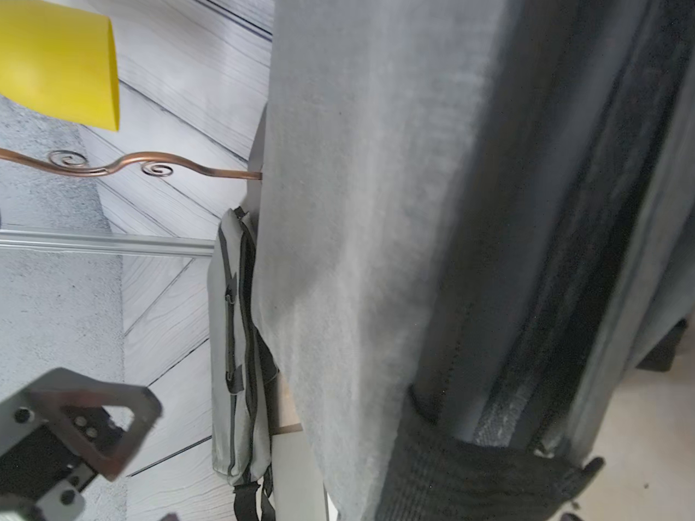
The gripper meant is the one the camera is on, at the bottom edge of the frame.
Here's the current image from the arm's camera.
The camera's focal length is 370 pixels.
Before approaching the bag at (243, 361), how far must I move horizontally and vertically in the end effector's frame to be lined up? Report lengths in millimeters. 171 to the left, 190 down
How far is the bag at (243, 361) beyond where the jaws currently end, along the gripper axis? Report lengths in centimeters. 33.8
